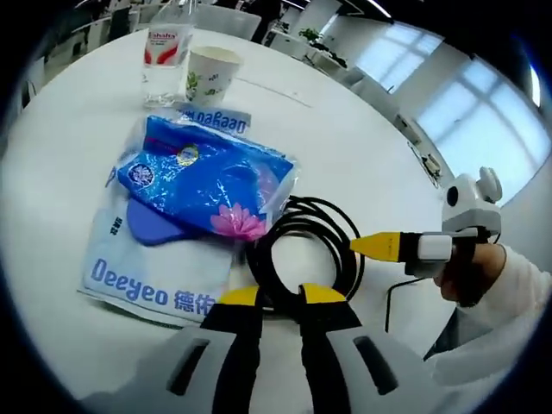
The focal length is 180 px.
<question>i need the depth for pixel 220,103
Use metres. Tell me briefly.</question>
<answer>From the lens, pixel 220,103 is about 0.215 m away.</answer>
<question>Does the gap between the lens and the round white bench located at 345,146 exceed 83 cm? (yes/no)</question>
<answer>No.</answer>
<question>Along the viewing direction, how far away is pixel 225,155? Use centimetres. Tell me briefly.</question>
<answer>In camera coordinates, pixel 225,155 has a depth of 13.6 cm.</answer>
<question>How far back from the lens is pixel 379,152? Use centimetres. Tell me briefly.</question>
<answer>In this image, the depth of pixel 379,152 is roughly 45.9 cm.</answer>
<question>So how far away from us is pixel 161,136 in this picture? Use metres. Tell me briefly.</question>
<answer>Pixel 161,136 lies at roughly 0.120 m from the camera.</answer>
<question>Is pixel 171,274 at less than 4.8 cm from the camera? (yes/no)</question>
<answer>No.</answer>
